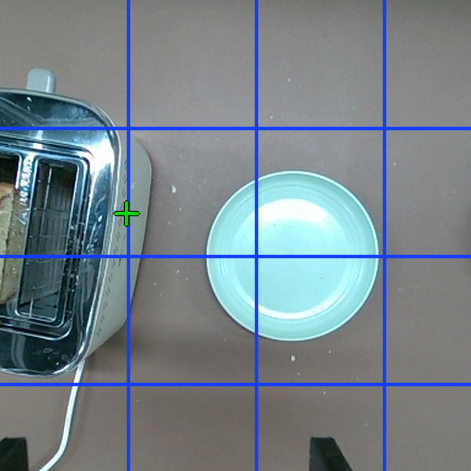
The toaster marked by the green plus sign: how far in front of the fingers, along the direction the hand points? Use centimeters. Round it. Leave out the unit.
30
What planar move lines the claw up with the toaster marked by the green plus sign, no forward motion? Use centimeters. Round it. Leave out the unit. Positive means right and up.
-6, +9
